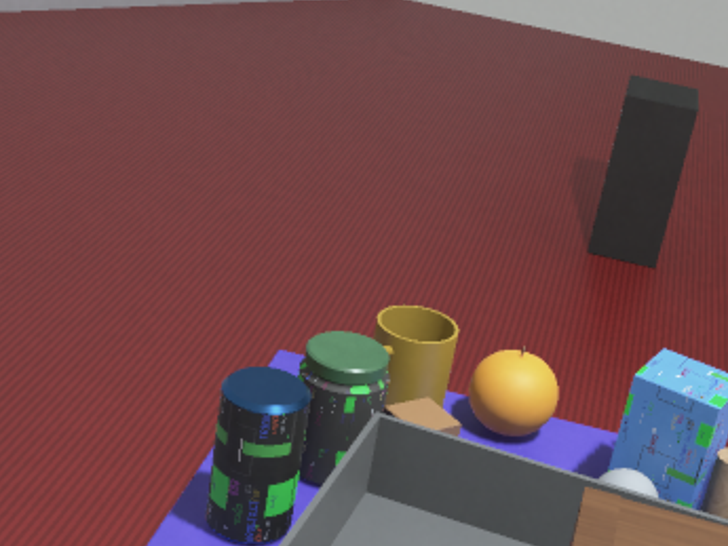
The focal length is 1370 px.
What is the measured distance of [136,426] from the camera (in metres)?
2.32

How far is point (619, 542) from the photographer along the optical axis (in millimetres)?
483

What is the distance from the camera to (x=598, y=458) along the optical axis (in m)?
1.22

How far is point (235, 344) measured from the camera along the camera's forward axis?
103.95 inches

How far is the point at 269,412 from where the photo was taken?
97.6cm

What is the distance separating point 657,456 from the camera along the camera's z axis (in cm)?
111.9

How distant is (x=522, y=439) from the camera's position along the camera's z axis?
48.53 inches
